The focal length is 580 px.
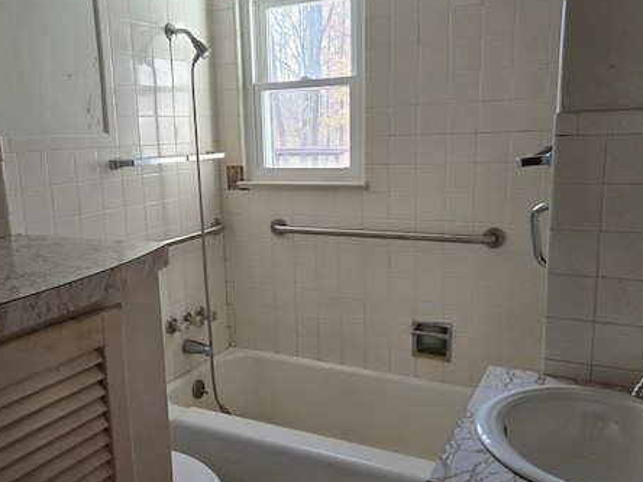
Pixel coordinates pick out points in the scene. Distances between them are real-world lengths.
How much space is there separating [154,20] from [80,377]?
6.44ft

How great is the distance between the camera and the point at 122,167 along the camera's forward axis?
2.26 meters

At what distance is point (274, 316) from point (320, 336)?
26 centimetres

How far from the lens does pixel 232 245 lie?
9.62 feet

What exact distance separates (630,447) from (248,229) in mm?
1898

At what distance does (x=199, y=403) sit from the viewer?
2.68 m

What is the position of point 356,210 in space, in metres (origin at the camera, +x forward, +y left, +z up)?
(2.66, -0.16, 0.14)

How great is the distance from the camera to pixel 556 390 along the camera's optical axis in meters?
1.51

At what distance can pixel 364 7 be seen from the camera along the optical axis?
8.16 ft

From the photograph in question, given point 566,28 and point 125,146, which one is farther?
point 125,146

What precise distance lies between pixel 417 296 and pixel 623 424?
1.22 meters

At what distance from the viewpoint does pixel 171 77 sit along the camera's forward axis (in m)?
2.52

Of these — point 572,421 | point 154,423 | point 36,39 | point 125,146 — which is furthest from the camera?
point 125,146

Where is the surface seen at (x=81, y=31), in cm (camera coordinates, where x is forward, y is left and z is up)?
(207, 86, 76)

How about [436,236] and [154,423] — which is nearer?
[154,423]

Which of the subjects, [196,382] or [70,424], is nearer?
[70,424]

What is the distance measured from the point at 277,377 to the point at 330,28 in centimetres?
167

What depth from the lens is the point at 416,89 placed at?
245 centimetres

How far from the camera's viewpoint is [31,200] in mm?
1913

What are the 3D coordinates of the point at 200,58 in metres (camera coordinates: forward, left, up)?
(2.60, 0.54, 0.82)

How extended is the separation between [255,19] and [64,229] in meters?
1.37

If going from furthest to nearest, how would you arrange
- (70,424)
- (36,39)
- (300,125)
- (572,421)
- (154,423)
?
(300,125) → (36,39) → (572,421) → (154,423) → (70,424)

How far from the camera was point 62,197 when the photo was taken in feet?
6.66
